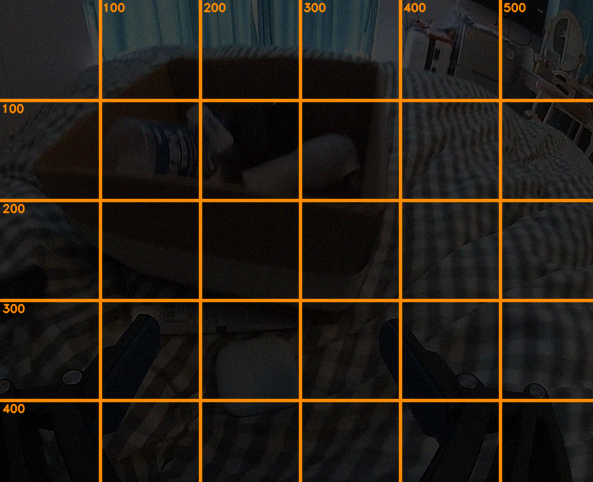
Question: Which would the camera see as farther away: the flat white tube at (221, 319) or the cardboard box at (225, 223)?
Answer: the flat white tube

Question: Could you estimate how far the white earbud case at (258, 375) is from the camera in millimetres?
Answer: 151 mm

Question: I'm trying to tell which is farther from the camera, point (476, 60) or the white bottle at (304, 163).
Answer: point (476, 60)

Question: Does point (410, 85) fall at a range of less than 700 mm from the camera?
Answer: yep

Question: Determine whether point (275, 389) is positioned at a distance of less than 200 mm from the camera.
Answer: yep

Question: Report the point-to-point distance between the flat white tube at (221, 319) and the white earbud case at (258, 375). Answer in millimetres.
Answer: 48 mm

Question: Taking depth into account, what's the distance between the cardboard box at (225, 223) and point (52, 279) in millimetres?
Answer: 147 mm

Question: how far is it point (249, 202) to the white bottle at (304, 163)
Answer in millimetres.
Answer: 134 mm

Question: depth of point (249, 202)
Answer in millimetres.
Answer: 106 mm

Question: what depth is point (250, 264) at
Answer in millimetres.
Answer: 140 mm

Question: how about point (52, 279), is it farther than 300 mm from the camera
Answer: nope

